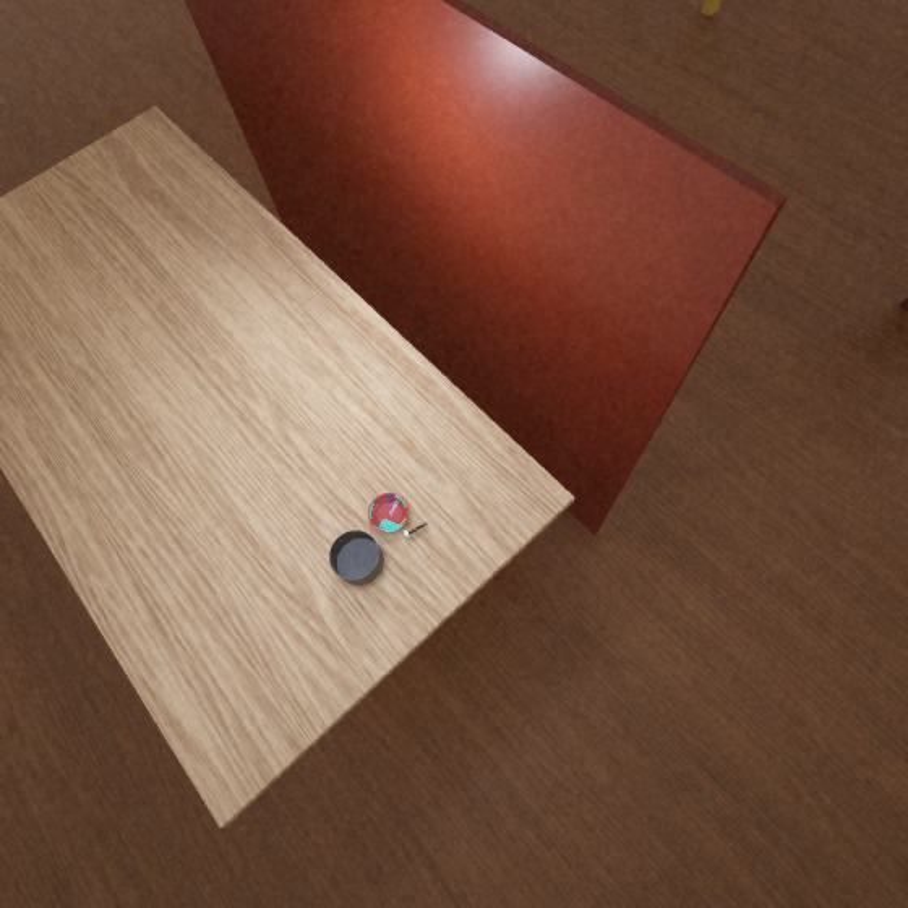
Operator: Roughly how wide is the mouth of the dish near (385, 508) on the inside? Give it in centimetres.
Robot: 7
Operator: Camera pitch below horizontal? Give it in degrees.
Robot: 66
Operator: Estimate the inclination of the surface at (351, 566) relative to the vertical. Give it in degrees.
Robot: 90
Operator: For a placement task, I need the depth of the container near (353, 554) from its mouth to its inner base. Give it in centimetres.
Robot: 5
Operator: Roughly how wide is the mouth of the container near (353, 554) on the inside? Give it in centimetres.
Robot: 9
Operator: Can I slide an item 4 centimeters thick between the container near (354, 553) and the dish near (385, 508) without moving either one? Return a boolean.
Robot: false
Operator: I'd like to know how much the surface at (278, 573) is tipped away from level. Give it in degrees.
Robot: 0
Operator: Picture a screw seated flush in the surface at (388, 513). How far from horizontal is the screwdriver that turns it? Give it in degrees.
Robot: 89
